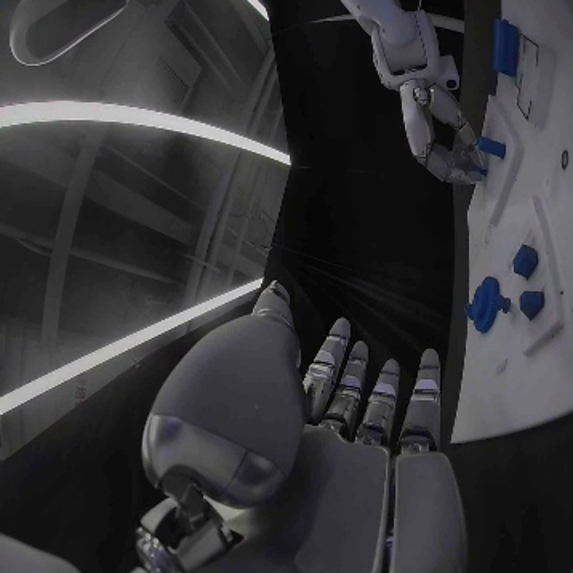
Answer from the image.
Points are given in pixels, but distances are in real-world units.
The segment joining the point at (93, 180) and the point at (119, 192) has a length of 0.27 metres.
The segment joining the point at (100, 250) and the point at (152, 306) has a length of 0.79 metres.
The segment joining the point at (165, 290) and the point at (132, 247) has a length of 0.58 metres.
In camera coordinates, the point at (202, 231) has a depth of 2.34 metres.
